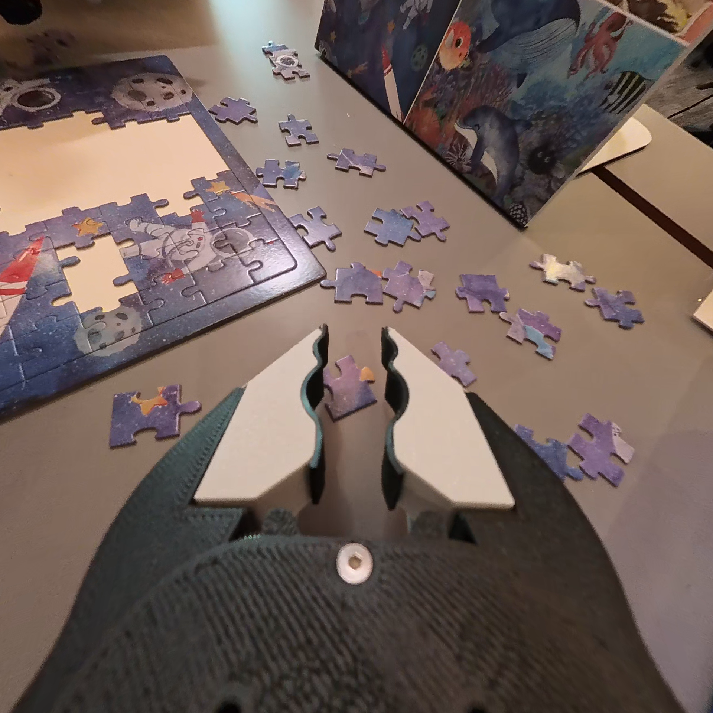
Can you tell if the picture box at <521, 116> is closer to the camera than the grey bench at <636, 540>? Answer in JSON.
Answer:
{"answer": false}
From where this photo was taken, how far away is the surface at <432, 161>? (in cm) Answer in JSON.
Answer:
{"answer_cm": 26.8}
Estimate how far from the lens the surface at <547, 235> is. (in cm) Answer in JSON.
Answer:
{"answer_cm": 24.3}
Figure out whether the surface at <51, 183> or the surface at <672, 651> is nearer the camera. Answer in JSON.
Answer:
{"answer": "surface at <672, 651>"}
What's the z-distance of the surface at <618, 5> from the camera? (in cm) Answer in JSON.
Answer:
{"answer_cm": 17.2}
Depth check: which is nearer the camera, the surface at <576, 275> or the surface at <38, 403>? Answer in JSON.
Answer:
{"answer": "surface at <38, 403>"}
